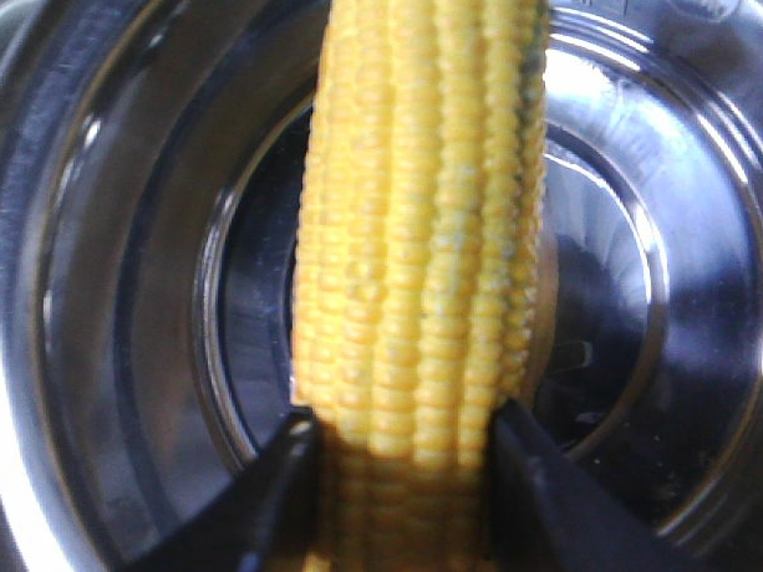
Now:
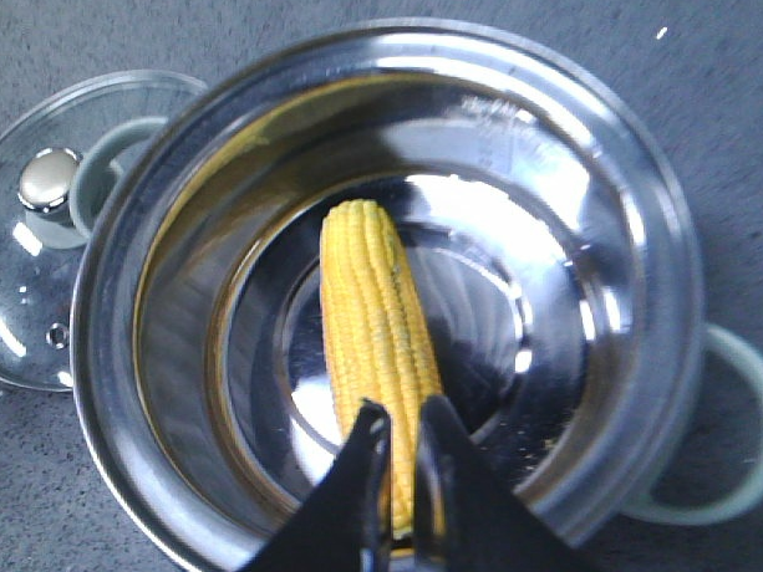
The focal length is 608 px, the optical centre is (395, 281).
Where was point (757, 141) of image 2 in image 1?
out of view
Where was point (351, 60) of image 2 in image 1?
out of view
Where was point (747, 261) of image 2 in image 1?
out of view
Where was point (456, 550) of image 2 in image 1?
on the gripper
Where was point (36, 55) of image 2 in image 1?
out of view
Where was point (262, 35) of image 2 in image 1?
out of view
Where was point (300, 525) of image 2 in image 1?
on the gripper
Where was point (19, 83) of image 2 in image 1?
out of view
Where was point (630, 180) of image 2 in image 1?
out of view
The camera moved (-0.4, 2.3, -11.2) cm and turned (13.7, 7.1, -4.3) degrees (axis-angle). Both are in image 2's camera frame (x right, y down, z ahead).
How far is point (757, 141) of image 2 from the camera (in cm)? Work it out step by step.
Same point in image 1: out of view, so can't triangulate
Estimated depth: about 38.1 cm
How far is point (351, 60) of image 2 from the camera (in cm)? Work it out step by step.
Same point in image 1: out of view, so can't triangulate
Estimated depth: about 28.6 cm
